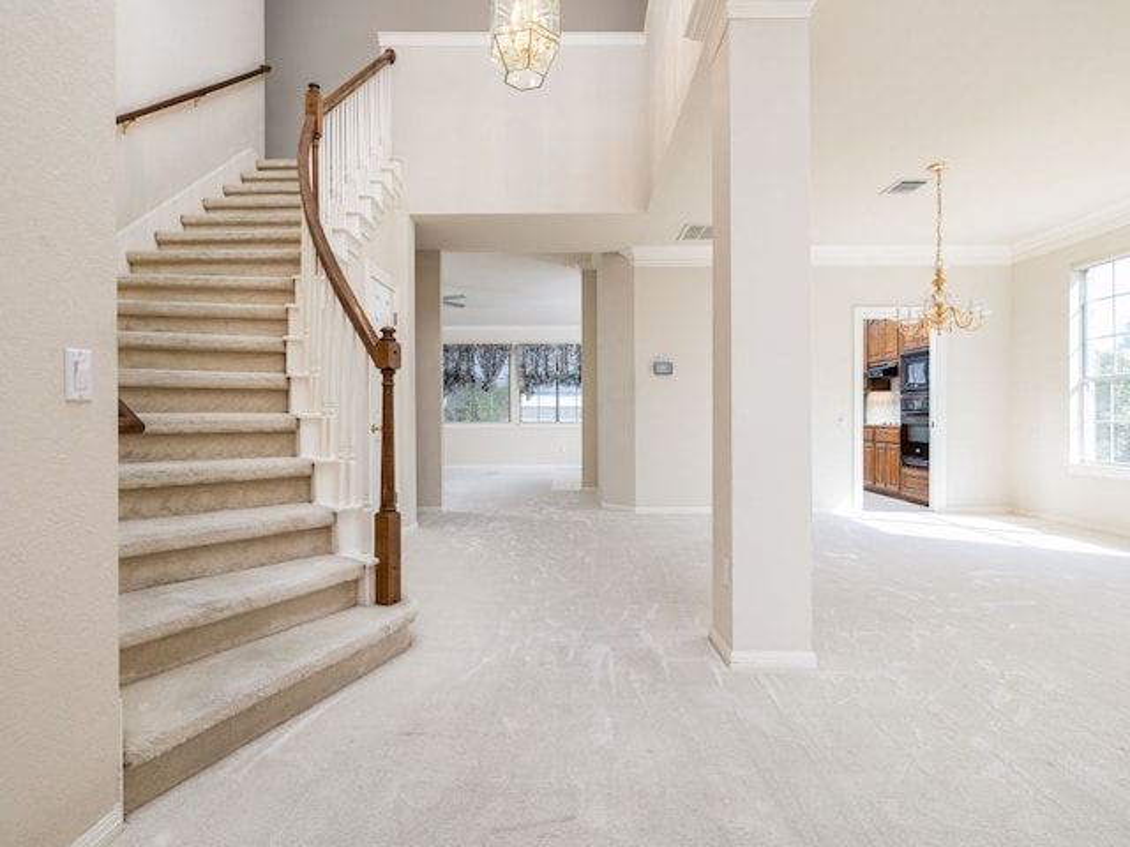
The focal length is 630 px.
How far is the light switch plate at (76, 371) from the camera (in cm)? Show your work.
Edge pixels: (78, 347), (78, 402)
Physical span ≈ 11.9 cm
Span in pixels = 402 − 347 = 55 px
Distance from the camera = focal length × physical span ÷ span in pixels = 630 × 11.9 ÷ 55 = 136.3 cm
